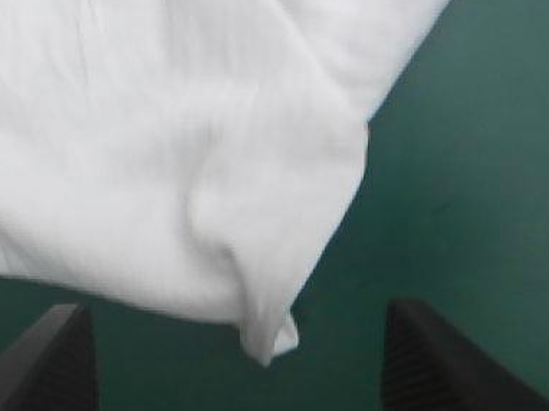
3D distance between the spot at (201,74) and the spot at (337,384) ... 4 inches
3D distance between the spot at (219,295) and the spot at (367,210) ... 2 inches
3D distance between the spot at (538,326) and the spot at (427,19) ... 4 inches
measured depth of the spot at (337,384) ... 9 inches
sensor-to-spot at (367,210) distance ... 8 inches
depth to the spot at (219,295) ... 8 inches
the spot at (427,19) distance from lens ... 8 inches
